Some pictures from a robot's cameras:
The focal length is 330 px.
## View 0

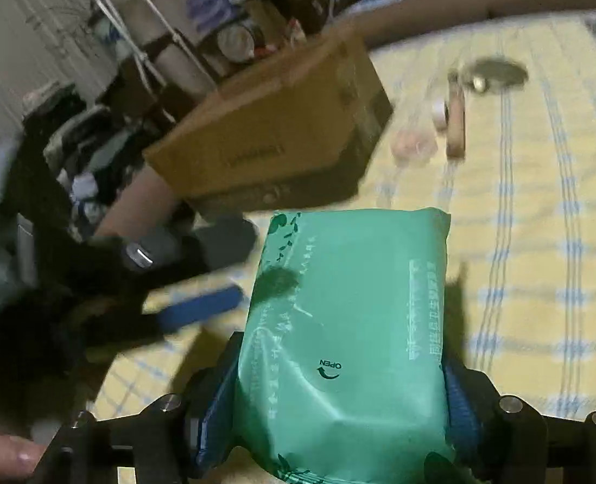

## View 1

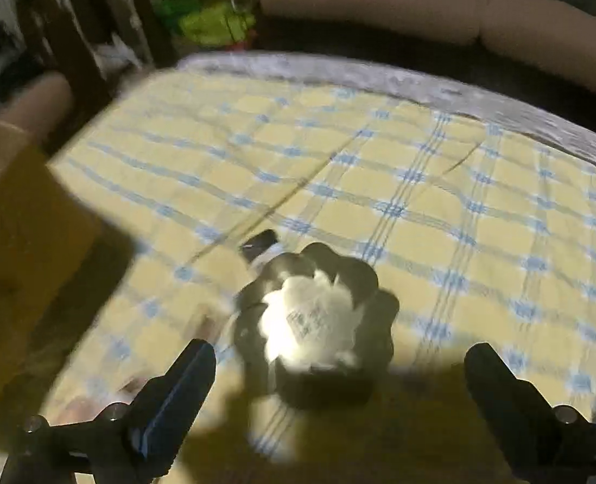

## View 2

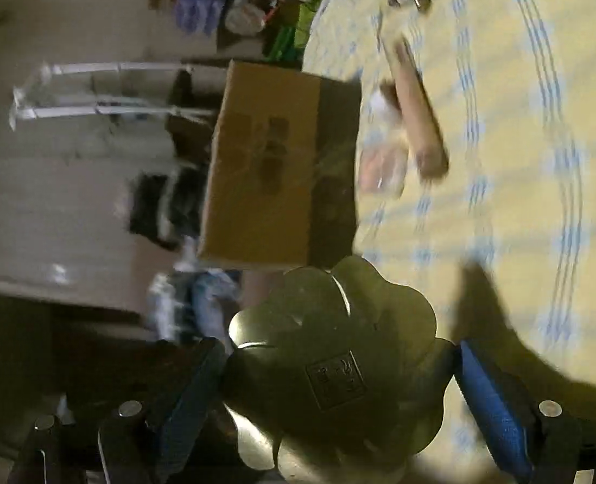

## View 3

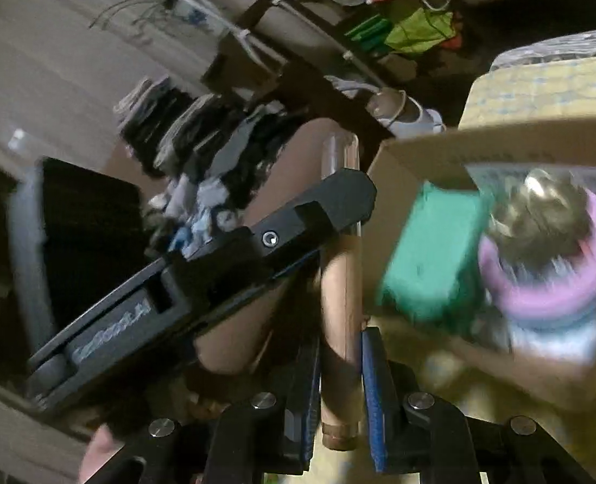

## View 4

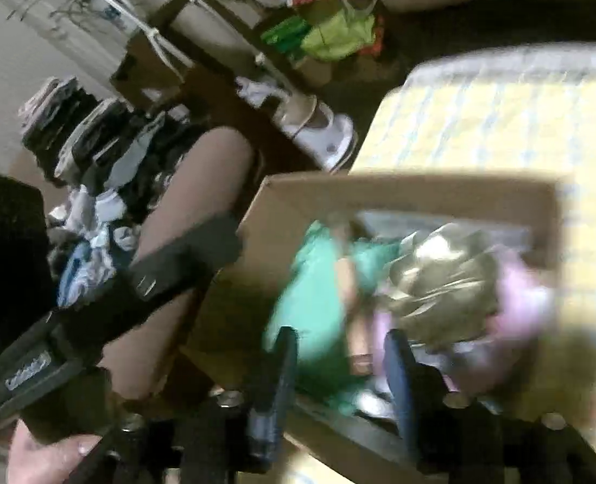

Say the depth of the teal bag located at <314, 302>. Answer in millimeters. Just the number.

243

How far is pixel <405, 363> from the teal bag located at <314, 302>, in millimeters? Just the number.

148

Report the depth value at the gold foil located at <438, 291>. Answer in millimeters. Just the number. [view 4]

189

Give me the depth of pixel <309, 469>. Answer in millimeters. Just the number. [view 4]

248

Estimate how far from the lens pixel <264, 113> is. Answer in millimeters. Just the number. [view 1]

273

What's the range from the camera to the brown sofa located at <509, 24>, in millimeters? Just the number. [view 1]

491

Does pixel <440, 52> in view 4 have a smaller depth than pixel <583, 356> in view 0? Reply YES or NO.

NO

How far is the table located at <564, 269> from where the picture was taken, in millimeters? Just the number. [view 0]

140

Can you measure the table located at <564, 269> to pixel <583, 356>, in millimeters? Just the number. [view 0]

53

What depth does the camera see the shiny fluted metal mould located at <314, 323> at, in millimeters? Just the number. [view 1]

157

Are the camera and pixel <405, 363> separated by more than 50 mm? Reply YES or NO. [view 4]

YES

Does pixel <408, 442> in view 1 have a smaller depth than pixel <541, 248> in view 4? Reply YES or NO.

YES

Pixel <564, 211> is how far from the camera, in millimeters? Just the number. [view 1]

169

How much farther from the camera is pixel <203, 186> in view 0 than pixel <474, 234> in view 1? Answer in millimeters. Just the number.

182

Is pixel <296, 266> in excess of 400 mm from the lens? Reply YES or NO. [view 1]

NO

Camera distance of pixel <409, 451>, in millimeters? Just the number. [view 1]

117

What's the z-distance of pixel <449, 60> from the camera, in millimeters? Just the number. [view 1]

627

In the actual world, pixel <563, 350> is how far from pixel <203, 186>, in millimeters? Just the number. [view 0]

350

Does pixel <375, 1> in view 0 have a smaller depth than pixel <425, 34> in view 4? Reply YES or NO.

NO

